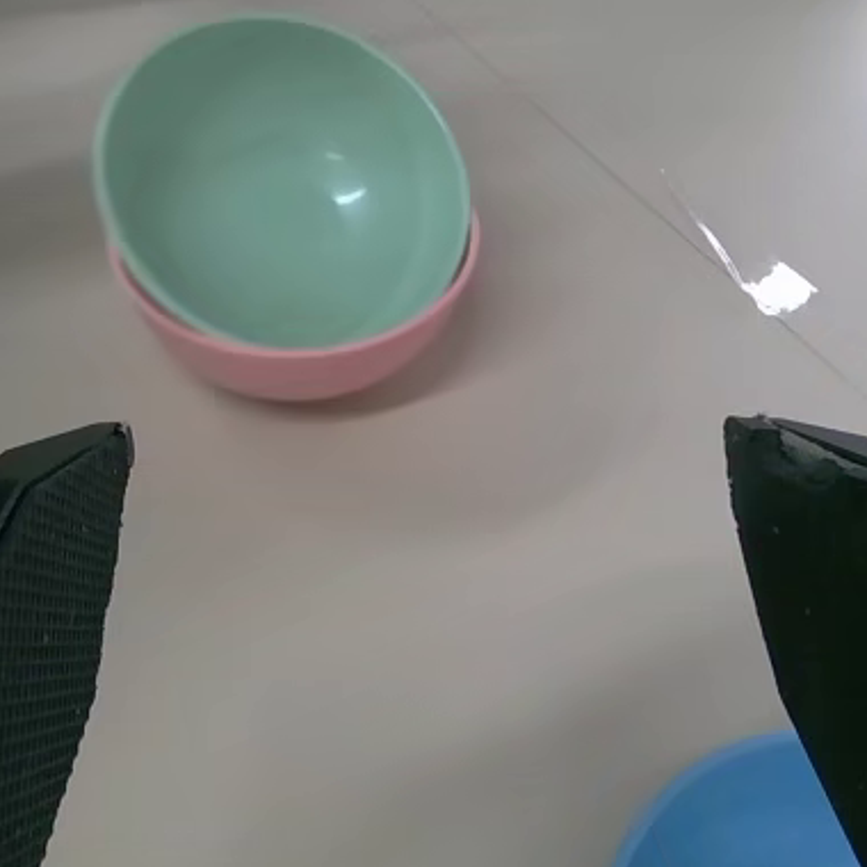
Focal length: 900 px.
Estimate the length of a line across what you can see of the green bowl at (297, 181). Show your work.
Real size: about 13.2 cm
Edges: (96, 181), (466, 181)
Size in pixels = 466 - 96 = 370 px
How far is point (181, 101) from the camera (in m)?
0.330
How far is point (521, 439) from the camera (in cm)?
33.5
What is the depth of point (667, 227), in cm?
43.3
